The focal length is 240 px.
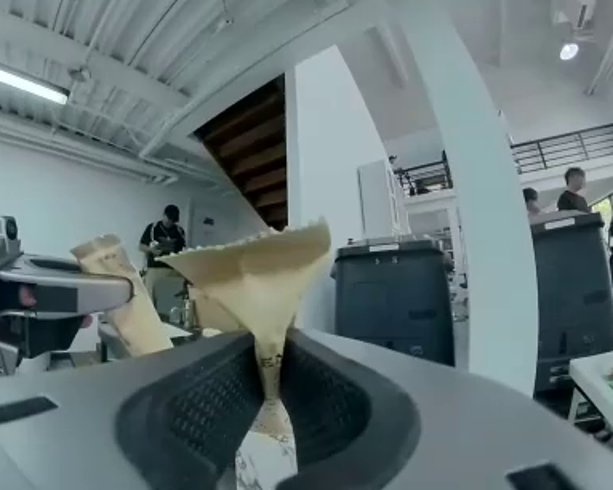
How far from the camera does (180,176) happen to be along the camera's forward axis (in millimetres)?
3230

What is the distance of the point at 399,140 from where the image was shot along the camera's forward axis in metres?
6.360

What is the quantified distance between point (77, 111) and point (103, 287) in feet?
10.991

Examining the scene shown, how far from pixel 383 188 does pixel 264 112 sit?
133.4 cm

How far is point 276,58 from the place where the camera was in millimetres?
1387

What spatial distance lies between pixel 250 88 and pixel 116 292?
2025 mm

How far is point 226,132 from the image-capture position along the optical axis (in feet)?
7.668

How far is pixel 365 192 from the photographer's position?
7.272 ft

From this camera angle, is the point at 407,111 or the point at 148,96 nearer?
the point at 148,96

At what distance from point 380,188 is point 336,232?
2.532 ft

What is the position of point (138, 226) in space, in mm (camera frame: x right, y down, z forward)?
(-2495, -212, 3087)

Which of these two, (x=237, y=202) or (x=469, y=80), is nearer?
(x=469, y=80)

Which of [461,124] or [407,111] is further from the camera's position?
[407,111]

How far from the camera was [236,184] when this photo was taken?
291.9cm

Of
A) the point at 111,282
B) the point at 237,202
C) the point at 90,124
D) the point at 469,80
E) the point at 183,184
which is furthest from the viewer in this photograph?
the point at 237,202

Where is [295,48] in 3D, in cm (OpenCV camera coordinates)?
(-4.6, -132.2, 131.4)

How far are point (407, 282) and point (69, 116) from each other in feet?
12.331

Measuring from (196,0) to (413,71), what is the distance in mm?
5908

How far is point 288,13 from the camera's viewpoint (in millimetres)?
1177

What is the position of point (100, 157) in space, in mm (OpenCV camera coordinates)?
(-2742, -1088, 2387)

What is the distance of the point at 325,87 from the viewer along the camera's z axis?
188.2 centimetres

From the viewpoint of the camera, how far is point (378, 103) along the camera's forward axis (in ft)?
19.184

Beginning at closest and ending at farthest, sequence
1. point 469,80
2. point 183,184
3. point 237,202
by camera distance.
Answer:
point 469,80
point 183,184
point 237,202
